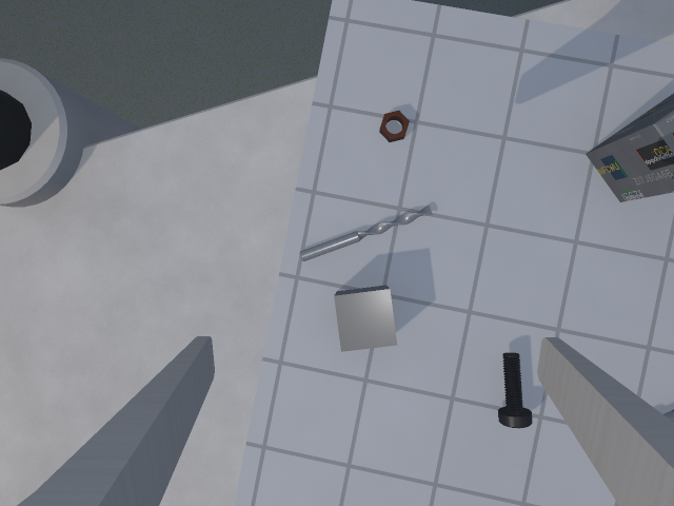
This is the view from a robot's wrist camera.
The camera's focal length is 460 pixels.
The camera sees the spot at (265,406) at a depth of 12in.
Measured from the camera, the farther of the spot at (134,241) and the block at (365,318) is the spot at (134,241).
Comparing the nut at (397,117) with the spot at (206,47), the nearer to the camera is the nut at (397,117).
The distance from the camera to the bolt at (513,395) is 11in.
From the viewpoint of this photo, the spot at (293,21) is 48in away.
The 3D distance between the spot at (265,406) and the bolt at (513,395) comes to 6in.
